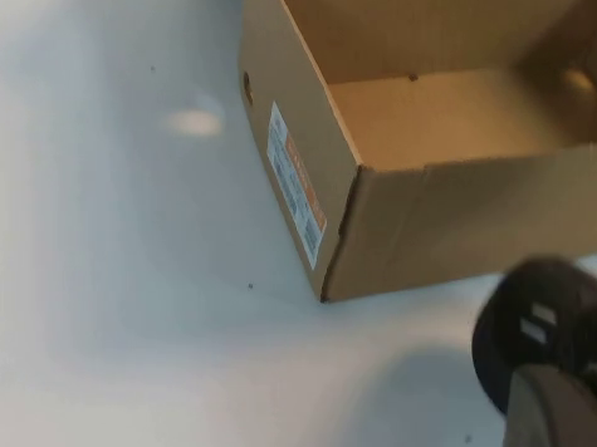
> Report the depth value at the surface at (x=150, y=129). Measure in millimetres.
559 mm.
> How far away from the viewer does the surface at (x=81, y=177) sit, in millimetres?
521 mm.
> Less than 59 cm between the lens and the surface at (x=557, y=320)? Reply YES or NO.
YES.
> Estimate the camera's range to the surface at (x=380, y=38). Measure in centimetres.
58.2 cm.
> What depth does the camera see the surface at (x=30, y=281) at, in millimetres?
462 mm.
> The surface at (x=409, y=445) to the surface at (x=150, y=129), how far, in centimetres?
29.0 cm.
